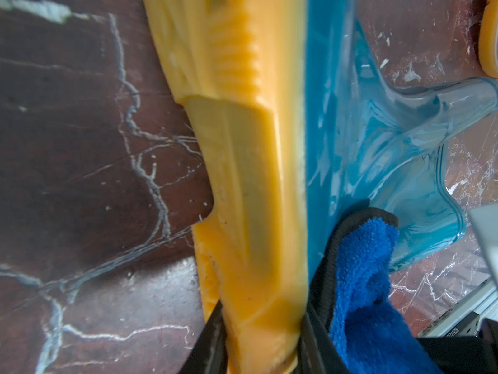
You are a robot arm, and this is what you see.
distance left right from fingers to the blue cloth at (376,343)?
It comes to 52 mm to the right.
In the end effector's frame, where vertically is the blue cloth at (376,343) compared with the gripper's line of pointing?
It's 15 mm down.
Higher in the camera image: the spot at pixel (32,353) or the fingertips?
The fingertips are higher in the camera image.
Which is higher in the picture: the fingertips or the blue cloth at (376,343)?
The fingertips are higher in the picture.
